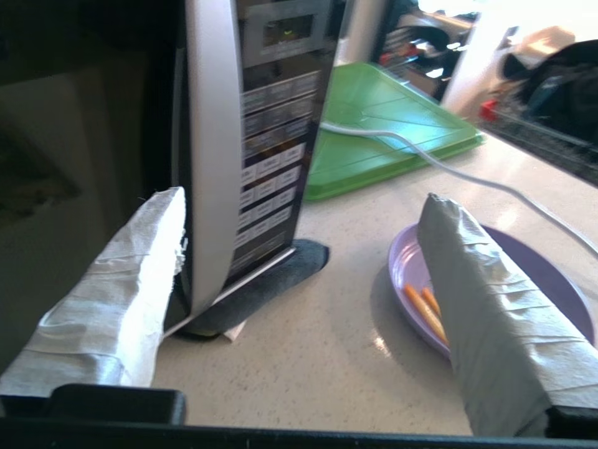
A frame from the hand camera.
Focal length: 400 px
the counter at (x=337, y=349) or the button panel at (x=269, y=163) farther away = the counter
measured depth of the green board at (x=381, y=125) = 0.646 m
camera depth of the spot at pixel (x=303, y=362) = 0.345 m
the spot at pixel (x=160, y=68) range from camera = 0.175 m
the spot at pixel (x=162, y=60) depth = 0.173 m
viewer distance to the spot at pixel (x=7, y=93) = 0.137 m
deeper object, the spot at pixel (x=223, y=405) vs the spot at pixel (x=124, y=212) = the spot at pixel (x=223, y=405)
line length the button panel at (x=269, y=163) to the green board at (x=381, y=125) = 0.415 m
